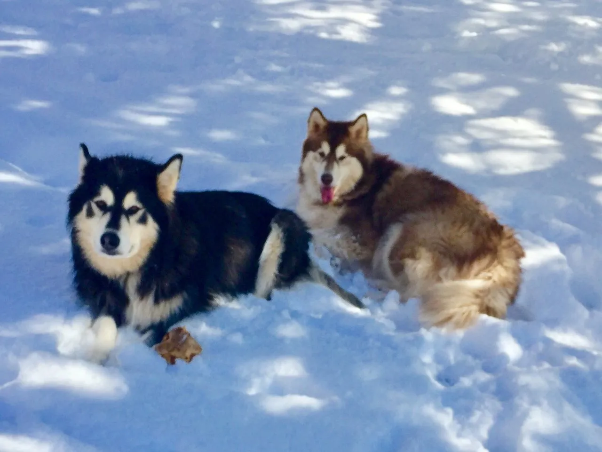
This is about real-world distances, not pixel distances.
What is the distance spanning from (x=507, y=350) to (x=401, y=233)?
54.9 inches

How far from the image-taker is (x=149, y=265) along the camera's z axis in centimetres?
301

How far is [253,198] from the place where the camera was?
12.6ft

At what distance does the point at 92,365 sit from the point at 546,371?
226 cm

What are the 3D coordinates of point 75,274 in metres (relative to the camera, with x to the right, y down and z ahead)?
(-1.29, 0.28, 3.09)

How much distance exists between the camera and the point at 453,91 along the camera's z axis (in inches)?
263

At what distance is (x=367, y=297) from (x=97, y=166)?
6.43 ft

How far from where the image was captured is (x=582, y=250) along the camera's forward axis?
13.7 ft

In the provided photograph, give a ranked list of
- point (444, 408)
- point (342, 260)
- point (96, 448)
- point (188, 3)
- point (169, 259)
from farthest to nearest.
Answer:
point (188, 3) → point (342, 260) → point (169, 259) → point (444, 408) → point (96, 448)

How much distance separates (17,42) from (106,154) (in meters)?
3.22

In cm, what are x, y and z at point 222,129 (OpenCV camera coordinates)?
(-85, -105, 584)

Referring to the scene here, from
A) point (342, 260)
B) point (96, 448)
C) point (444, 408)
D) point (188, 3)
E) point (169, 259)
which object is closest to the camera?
point (96, 448)

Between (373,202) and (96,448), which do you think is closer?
(96,448)

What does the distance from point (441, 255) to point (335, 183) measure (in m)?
1.14

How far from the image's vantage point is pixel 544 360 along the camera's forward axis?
9.68ft

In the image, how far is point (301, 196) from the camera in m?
4.82

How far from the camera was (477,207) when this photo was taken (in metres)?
4.09

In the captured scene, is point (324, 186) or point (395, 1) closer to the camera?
point (324, 186)

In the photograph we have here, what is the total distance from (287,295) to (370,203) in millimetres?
1454

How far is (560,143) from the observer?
5.81 metres

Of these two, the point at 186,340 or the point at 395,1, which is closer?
the point at 186,340

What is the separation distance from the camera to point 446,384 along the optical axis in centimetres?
279

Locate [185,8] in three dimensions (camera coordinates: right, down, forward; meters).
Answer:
(-1.78, -3.34, 8.32)
